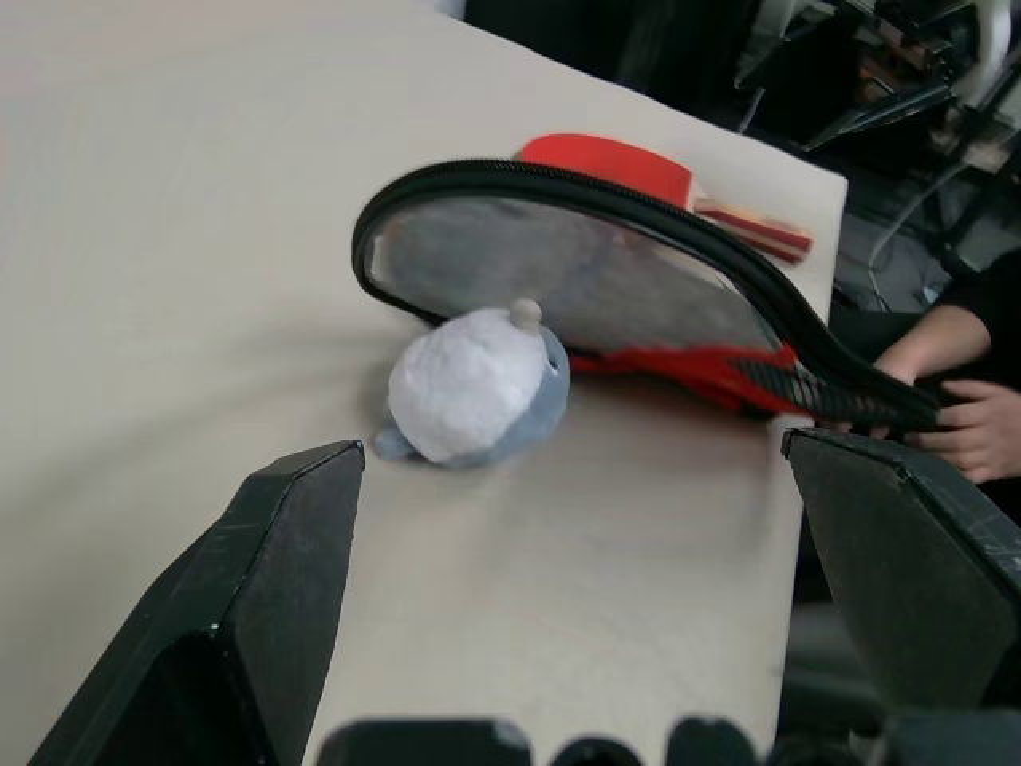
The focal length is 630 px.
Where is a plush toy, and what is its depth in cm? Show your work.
Location: (480, 383)
Edge pixels: (442, 326), (493, 462)
Apparent size = sqrt((493 - 442)^2 + (462 - 326)^2) = 145 px
Real size ≈ 5.7 cm
Distance from the camera = focal length * real size / apparent size = 630 * 5.7 / 145 = 24.8 cm
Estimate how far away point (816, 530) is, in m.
0.10
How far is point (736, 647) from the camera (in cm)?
24.3
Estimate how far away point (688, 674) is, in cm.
23.1
